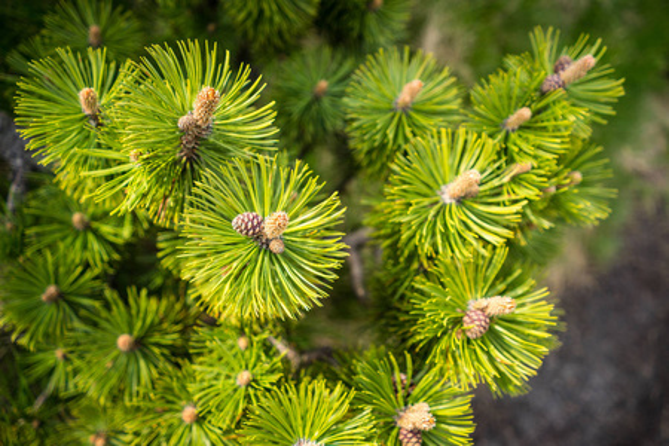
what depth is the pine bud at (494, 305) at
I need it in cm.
25.7 centimetres
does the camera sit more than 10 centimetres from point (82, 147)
yes
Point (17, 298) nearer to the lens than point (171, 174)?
no
